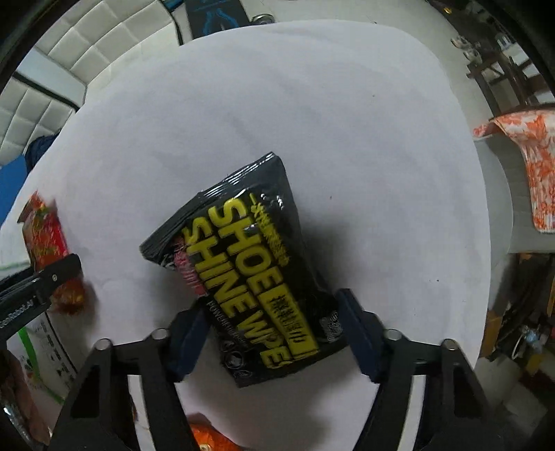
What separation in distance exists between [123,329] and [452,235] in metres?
0.25

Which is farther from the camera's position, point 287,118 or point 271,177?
point 287,118

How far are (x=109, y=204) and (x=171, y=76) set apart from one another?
0.328 feet

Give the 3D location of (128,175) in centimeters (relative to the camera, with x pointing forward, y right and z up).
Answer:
(11.3, -9.7, 3.9)

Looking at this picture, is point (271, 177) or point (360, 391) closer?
point (271, 177)

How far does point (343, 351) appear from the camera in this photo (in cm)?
11.7

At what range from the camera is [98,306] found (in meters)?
0.12

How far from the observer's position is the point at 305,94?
0.348 feet

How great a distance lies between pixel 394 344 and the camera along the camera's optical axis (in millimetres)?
65

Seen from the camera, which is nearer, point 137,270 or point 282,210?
point 282,210

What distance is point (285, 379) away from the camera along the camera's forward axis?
123 millimetres

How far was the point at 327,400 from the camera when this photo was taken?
0.403 ft

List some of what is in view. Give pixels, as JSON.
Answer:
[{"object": "orange packet", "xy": [208, 438]}, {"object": "orange patterned cloth", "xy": [534, 166]}, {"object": "red pack", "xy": [42, 232]}]

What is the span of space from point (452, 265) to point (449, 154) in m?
0.08

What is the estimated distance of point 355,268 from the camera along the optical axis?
0.11 m

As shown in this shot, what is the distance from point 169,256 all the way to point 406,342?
106 millimetres

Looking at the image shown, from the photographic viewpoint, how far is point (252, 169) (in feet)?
0.27

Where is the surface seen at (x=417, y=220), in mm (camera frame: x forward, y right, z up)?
(111, 87, 9)
